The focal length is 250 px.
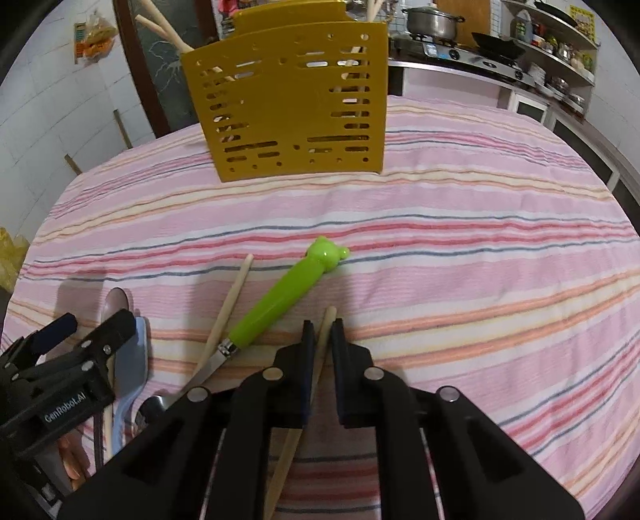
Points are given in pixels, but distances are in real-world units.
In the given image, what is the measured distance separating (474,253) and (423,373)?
86mm

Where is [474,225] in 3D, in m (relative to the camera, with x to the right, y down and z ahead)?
(0.111, -0.027, 0.152)

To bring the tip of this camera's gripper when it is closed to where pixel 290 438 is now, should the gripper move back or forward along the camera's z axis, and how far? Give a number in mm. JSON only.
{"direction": "back", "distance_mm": 38}

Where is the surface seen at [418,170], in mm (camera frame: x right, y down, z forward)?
(86, -81, 194)

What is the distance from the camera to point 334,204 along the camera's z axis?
17.2 cm

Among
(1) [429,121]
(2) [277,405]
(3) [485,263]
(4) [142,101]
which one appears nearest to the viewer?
(2) [277,405]

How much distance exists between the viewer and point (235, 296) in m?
0.135

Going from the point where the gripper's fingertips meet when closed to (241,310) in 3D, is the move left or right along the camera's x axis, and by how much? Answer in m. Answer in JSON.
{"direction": "left", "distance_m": 0.045}

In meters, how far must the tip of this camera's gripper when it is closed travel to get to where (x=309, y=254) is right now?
0.043

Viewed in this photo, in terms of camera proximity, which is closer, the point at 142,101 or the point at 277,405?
the point at 277,405

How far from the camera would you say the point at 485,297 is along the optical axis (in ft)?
0.396

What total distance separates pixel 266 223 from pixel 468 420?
160 mm

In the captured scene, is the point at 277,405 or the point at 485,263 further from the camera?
the point at 485,263

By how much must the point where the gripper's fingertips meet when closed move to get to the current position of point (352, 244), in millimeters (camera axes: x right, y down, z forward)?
(18, -48, 22)

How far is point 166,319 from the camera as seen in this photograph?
131 mm

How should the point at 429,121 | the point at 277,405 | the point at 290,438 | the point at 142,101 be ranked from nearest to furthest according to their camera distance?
the point at 277,405, the point at 290,438, the point at 429,121, the point at 142,101

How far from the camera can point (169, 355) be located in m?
0.118

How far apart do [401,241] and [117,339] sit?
18.2cm

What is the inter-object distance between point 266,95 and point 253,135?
0.121 ft

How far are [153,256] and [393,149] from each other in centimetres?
23.7

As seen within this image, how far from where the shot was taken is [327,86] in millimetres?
144

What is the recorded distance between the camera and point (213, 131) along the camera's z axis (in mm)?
171

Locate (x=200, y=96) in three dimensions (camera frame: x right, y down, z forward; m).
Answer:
(-0.094, -0.130, 0.144)

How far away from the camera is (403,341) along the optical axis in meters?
0.115

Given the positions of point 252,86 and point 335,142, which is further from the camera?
point 335,142

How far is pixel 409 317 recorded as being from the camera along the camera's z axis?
4.78 inches

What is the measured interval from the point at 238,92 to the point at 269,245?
0.394 ft
